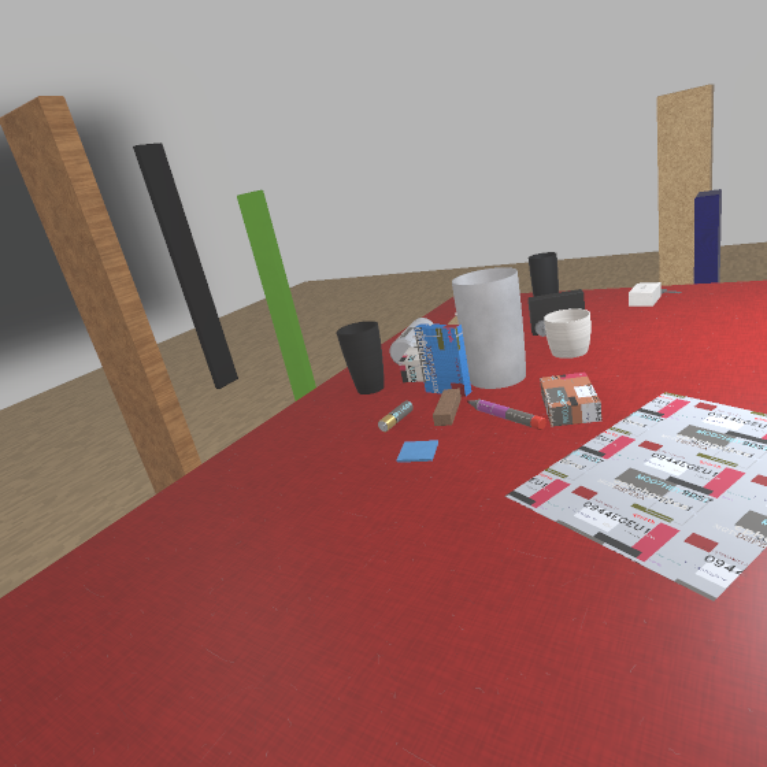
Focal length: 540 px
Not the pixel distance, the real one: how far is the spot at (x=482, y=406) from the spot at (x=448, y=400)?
2.0 inches.
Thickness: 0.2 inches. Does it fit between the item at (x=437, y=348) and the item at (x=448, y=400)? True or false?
True.
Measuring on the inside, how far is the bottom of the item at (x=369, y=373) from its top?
4.2 inches.
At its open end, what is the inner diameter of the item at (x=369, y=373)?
2.5 inches.
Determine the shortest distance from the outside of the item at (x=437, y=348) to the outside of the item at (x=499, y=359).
0.5 inches.
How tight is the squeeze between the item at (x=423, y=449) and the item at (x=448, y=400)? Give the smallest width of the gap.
1.8 inches.
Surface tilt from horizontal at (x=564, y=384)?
0°.
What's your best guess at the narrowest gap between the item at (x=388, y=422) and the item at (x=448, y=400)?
1.6 inches.
